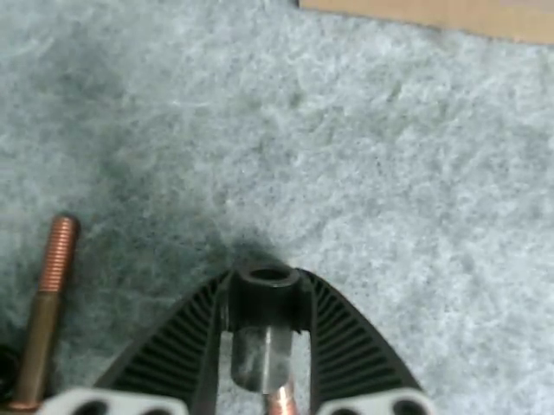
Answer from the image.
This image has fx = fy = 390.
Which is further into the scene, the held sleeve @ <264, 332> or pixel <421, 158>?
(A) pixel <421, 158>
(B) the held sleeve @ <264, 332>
A
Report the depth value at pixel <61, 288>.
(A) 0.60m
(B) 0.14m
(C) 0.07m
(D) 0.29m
B
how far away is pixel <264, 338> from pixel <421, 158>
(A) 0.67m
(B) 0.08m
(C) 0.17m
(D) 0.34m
B
